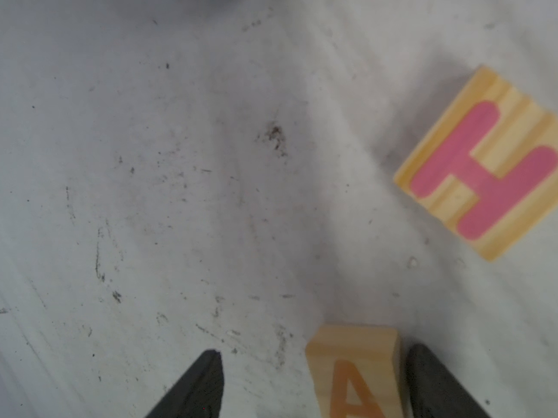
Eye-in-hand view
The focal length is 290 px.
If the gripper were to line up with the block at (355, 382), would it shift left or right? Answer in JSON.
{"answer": "right"}

